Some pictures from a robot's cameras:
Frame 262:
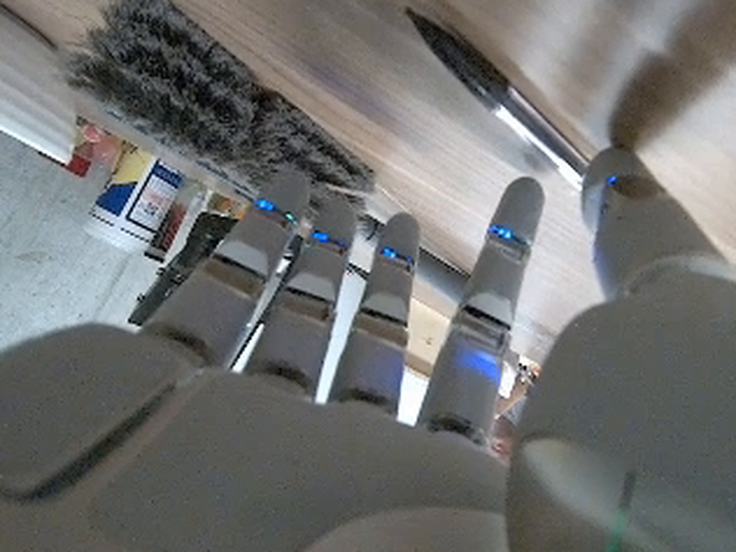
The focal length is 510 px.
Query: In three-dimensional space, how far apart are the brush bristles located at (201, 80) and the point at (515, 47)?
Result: 14.8 centimeters.
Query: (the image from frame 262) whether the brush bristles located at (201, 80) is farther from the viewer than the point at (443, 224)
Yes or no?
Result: No.
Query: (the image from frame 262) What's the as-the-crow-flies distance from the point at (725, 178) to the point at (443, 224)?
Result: 18.8 centimeters.
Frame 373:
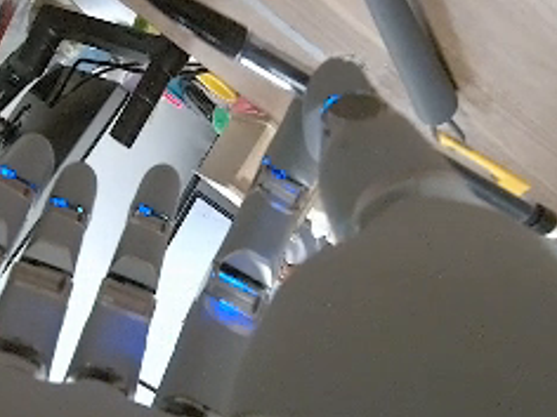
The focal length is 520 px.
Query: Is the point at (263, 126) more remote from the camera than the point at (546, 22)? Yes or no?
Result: Yes.
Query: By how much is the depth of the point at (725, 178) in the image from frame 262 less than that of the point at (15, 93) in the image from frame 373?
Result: 73.3 centimeters.
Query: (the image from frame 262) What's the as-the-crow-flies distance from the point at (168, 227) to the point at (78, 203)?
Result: 29.7 centimeters.
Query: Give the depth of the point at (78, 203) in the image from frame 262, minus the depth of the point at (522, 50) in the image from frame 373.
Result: 103.1 centimeters.
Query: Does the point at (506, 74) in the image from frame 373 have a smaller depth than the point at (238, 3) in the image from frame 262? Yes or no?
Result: No.
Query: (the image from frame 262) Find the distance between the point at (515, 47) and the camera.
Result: 12.1 centimeters.
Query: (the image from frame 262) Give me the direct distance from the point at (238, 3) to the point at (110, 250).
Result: 154.2 centimeters.
